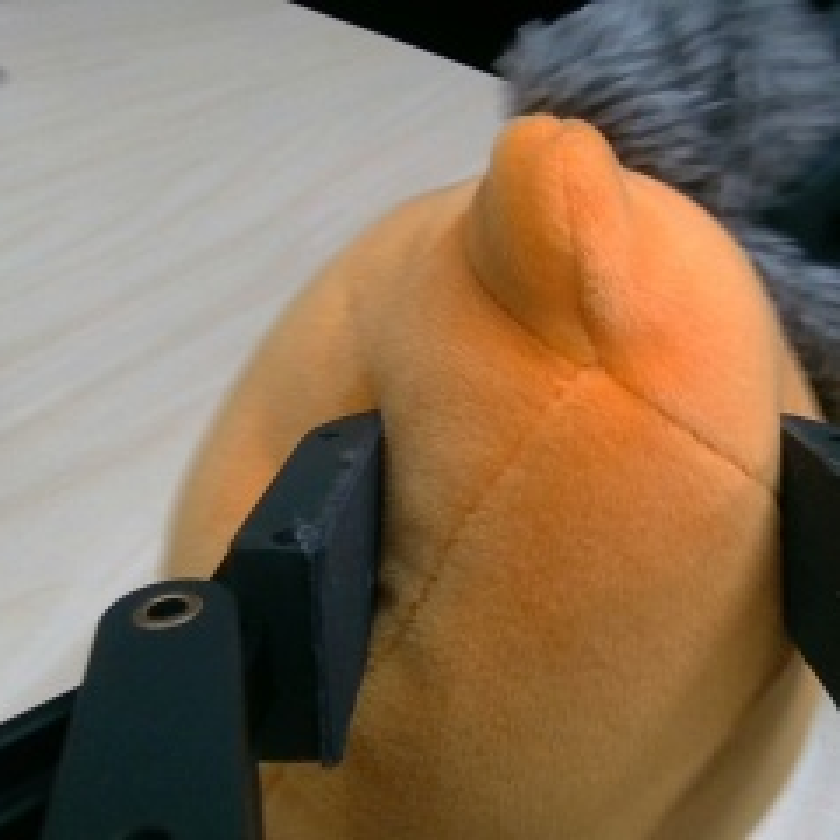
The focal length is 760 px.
### Which side should I shove the grey fuzzy cloth at 715,82 from, right or left, so it slides out of the frame across the more distant side edge?
(1) right
(2) left
1

### If you stood beside the camera facing the same way as the lens, which side is the grey fuzzy cloth at 715,82 on, left or right?
(1) right
(2) left
1

